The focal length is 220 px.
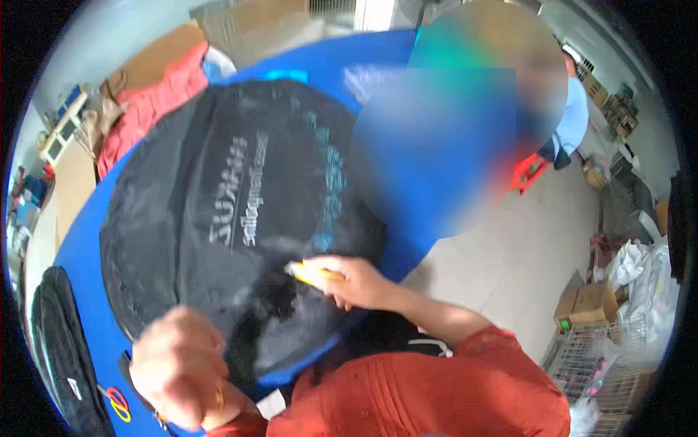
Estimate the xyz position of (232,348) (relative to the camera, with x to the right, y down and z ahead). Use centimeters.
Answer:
(-21.2, 22.4, 33.1)

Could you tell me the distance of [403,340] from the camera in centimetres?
39.6

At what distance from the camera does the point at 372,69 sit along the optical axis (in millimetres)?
637

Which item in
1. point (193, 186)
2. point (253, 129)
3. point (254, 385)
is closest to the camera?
point (254, 385)

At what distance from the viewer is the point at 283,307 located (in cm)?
37.5

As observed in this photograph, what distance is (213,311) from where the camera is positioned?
1.145ft

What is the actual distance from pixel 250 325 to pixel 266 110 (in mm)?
562

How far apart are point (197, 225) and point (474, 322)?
60.2cm

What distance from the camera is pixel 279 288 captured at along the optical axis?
38.9cm

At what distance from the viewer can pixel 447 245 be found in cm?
123.1

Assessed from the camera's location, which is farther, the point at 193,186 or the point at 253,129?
the point at 253,129

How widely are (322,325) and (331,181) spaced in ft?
0.996

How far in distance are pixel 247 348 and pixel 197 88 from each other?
130.3cm

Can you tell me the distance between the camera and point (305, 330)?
36.6cm

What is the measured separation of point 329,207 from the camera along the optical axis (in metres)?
0.465

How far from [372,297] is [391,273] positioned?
11.4cm

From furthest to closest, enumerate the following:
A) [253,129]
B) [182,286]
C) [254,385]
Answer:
[253,129], [182,286], [254,385]

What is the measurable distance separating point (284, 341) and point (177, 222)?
373mm

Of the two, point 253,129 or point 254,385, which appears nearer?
point 254,385

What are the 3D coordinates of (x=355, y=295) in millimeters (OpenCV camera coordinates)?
(15, 110, 353)

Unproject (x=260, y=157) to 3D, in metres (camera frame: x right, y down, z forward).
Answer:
(-0.208, -0.170, 0.496)

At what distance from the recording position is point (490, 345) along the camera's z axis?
0.863ft
